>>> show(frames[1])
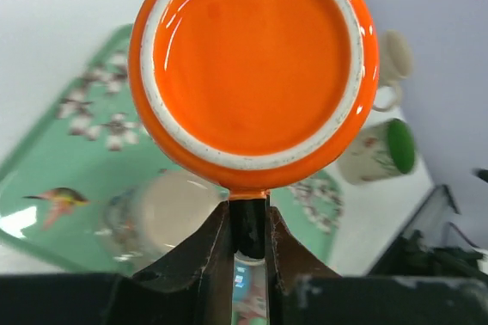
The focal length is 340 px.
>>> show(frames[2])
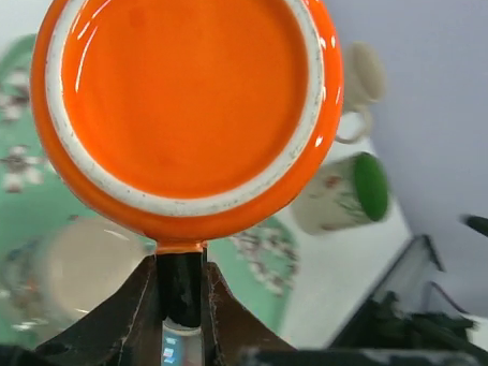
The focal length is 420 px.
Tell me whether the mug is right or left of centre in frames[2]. Right
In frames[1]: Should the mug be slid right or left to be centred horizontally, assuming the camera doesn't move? Left
